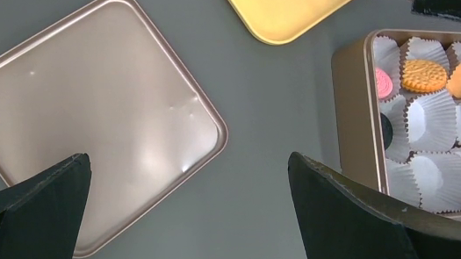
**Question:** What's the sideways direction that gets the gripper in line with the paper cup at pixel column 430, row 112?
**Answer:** right

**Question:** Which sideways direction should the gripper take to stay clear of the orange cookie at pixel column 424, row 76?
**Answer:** left

